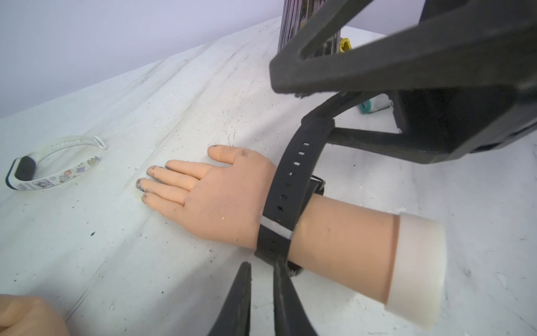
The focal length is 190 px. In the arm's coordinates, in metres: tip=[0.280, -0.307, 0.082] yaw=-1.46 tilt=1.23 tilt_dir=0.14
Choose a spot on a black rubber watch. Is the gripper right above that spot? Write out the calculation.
Black rubber watch: at (293, 187)
Spot straight below the gripper: (270, 300)
Offset right in the image: about 0.018 m
Offset up in the image: about 0.038 m
Image right, in the arm's axes = (cos(yaw), sin(yaw)) = (cos(-1.46), sin(-1.46)) = (0.111, -0.994)
Image up, in the arm's axes = (-sin(yaw), cos(yaw)) = (0.994, 0.111)
Move = offset right * image right + offset up * image up = 0.018 * (0.111, -0.994) + 0.038 * (0.994, 0.111) = (0.040, -0.014) m
New position = tip + move = (0.280, -0.307) + (0.040, -0.014) = (0.320, -0.321) m
Length of the move = sqrt(0.040^2 + (-0.014)^2) = 0.042 m
Lined up (within 0.02 m)? 0.042 >= 0.02, so no
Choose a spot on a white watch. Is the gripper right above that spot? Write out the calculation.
White watch: at (73, 172)
Spot straight below the gripper: (270, 300)
Offset right in the image: about -0.234 m
Offset up in the image: about 0.122 m
Image right, in the arm's axes = (cos(yaw), sin(yaw)) = (cos(-1.46), sin(-1.46)) = (0.111, -0.994)
Image up, in the arm's axes = (-sin(yaw), cos(yaw)) = (0.994, 0.111)
Move = offset right * image right + offset up * image up = -0.234 * (0.111, -0.994) + 0.122 * (0.994, 0.111) = (0.095, 0.246) m
New position = tip + move = (0.280, -0.307) + (0.095, 0.246) = (0.375, -0.061) m
Length of the move = sqrt(0.095^2 + 0.246^2) = 0.264 m
Lined up (within 0.02 m)? 0.264 >= 0.02, so no
